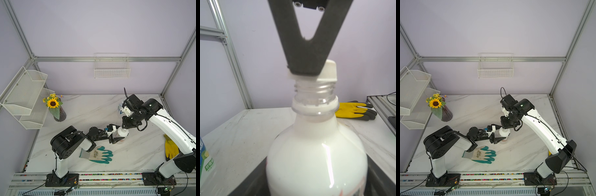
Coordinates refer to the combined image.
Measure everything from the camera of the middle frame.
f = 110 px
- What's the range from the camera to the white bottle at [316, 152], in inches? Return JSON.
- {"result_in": 2.5}
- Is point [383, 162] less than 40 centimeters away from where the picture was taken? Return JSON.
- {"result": true}
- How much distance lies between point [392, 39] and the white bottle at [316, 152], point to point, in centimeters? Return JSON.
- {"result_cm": 64.6}
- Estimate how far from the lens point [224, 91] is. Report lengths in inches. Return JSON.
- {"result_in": 25.8}
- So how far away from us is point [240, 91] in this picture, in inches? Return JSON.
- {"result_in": 29.2}
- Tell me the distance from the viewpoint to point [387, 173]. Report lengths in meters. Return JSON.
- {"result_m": 0.210}
